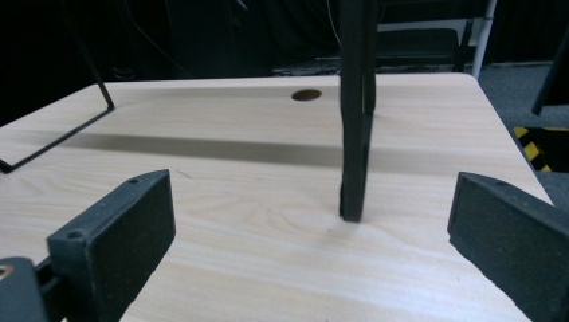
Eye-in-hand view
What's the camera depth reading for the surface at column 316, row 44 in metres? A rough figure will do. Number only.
2.2
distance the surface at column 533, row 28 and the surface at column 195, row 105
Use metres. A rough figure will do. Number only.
2.2
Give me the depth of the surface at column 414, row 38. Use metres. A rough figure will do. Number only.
1.3
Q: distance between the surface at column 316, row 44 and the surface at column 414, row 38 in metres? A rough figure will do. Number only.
1.0
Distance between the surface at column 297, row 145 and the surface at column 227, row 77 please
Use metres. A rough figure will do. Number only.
1.6
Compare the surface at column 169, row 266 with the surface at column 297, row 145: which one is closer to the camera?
surface at column 169, row 266
